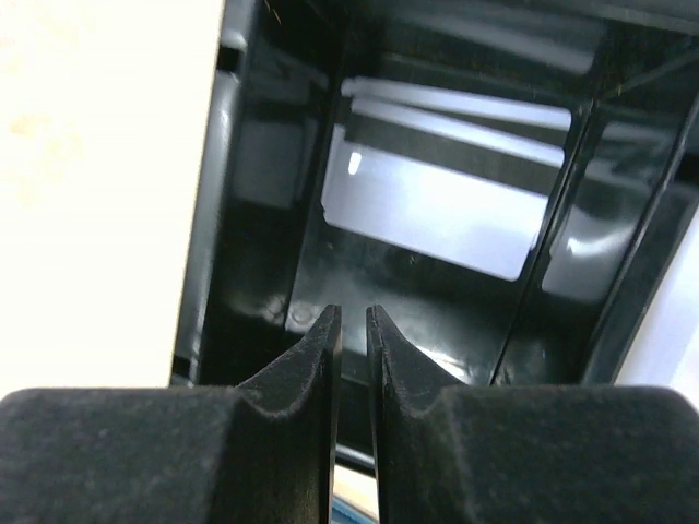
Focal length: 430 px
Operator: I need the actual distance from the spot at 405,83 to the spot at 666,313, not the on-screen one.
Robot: 12.5 cm.
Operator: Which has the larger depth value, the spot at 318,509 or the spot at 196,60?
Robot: The spot at 196,60.
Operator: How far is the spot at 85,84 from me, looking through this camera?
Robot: 20.4 cm.
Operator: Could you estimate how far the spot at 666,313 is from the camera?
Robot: 9.9 cm.
